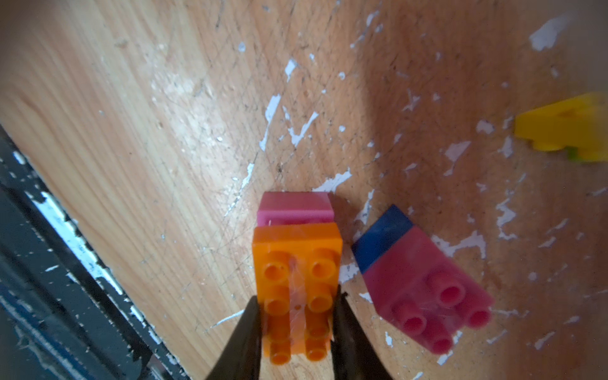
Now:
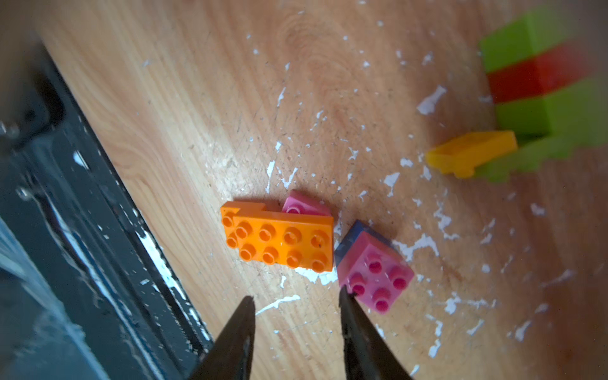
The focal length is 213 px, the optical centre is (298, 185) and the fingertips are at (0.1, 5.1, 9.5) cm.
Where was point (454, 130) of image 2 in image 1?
[569, 84]
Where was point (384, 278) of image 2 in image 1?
[451, 306]
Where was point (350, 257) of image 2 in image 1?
[394, 267]
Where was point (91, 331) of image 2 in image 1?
out of view
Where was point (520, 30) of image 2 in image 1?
out of view
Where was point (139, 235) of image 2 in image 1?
[32, 196]
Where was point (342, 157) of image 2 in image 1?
[394, 107]
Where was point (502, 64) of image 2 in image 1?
out of view
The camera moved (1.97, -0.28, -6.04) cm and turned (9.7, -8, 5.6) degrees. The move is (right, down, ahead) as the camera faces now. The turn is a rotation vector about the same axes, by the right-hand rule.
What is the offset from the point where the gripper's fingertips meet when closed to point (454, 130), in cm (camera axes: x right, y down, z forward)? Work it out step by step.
Match in image 1: (569, 84)
Lens distortion: small
Without the rotation = (569, 84) rotated by (-9.7, 8, -5.6) degrees = (622, 80)
Shift in x = 622 - 454 = 168 px
Pixels from centre = 622 - 298 = 324 px
Depth = (focal length * move right - pixels from centre * move ahead) / shift = (213 * 1.97 - 324 * (-6.04)) / 168 = (419.61 - (-1956.96)) / 168 = 2376.57 / 168 = 14.1 cm
Right of the camera ~ 10.4 cm
Down from the camera ~ -3.4 cm
Offset = (right, down, depth) - fingertips = (10.4, -3.4, 14.1) - (0.1, 5.1, 9.5) = (10.3, -8.5, 4.6) cm
Between the fingers? no
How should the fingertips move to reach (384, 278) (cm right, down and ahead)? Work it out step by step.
Match in image 1: (451, 306)
Lens distortion: small
Without the rotation = (451, 306) rotated by (-9.7, 8, -5.6) degrees = (543, 359)
Shift in x = 543 - 384 = 159 px
Pixels from centre = 543 - 298 = 245 px
Depth = (focal length * move right - pixels from centre * move ahead) / shift = (213 * 1.97 - 245 * (-6.04)) / 159 = (419.61 - (-1479.8)) / 159 = 1899.41 / 159 = 11.9 cm
Right of the camera ~ 4.8 cm
Down from the camera ~ 4.8 cm
Offset = (right, down, depth) - fingertips = (4.8, 4.8, 11.9) - (0.1, 5.1, 9.5) = (4.7, -0.3, 2.4) cm
Between the fingers? no
